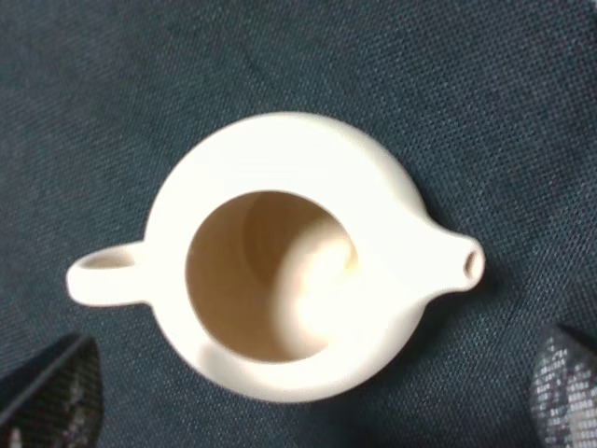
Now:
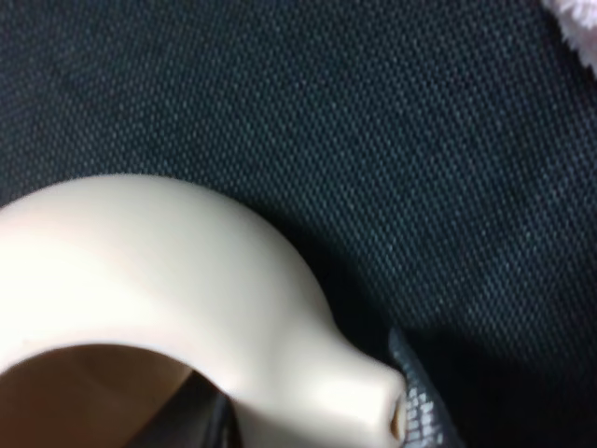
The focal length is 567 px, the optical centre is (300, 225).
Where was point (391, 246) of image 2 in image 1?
[481, 191]
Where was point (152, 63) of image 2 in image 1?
[317, 52]
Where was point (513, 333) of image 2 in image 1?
[569, 259]
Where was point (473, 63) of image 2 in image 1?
[547, 58]
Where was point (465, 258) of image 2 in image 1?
[536, 200]
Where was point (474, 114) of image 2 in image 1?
[546, 94]
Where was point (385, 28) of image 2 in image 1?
[486, 32]
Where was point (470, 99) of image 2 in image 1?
[544, 83]
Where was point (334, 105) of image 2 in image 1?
[446, 84]
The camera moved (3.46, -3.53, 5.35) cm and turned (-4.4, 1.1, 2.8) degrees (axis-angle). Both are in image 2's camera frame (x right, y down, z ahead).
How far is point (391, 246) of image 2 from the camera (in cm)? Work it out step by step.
Match in image 1: (481, 191)
Lens distortion: small
Without the rotation = (481, 191) rotated by (4.4, -1.1, -2.8) degrees = (468, 139)
Disparity in y = 139 - 246 = -107 px
Pixels from centre = 139 - 225 = -86 px
Depth = (focal length * move down - pixels from centre * move ahead) / disparity = (567 * (-3.53) - (-86) * 5.35) / (-107) = (-2001.51 - (-460.1)) / (-107) = -1541.41 / (-107) = 14.4 cm
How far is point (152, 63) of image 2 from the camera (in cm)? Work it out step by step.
Match in image 1: (317, 52)
Lens distortion: small
Without the rotation = (317, 52) rotated by (4.4, -1.1, -2.8) degrees = (297, 3)
Disparity in x = 297 - 152 = 145 px
Pixels from centre = 297 - 300 = -3 px
Depth = (focal length * move right - pixels from centre * move ahead) / disparity = (567 * 3.46 - (-3) * 5.35) / 145 = (1961.82 - (-16.05)) / 145 = 1977.87 / 145 = 13.6 cm
